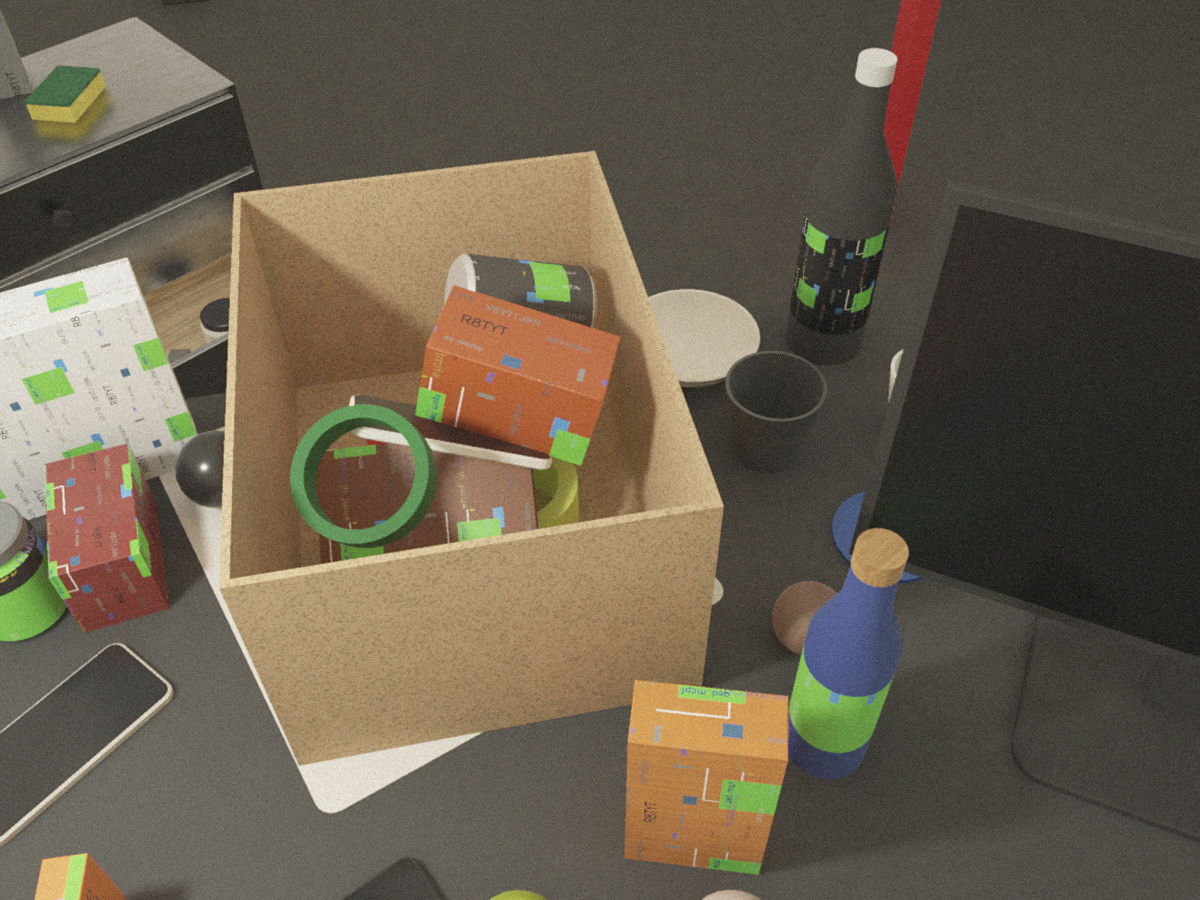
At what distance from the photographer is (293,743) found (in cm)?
76.8

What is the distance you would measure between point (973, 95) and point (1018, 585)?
2.63 m

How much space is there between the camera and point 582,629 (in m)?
0.74

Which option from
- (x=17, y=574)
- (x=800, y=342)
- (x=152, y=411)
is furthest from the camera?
(x=800, y=342)

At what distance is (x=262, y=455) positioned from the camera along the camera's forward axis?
31.77 inches

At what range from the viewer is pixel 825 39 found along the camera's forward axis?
3.27 metres

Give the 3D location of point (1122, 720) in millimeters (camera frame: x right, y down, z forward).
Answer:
(382, 198, 803)

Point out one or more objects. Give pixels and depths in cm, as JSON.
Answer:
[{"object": "box", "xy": [703, 775], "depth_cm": 64.2}, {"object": "bottle", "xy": [845, 225], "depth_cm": 95.4}]

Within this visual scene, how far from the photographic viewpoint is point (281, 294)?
970mm

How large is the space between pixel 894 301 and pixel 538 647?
0.60m

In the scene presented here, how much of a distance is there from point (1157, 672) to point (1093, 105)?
264.4cm

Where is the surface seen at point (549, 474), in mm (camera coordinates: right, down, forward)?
(-43, 21, 936)

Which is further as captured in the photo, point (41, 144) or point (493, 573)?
point (41, 144)

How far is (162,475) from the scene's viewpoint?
98.1 centimetres

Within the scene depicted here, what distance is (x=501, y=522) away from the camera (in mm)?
855

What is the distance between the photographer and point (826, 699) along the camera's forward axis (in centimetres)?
71.1

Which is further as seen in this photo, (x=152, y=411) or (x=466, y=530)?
(x=152, y=411)

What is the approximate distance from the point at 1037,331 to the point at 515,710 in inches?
17.25
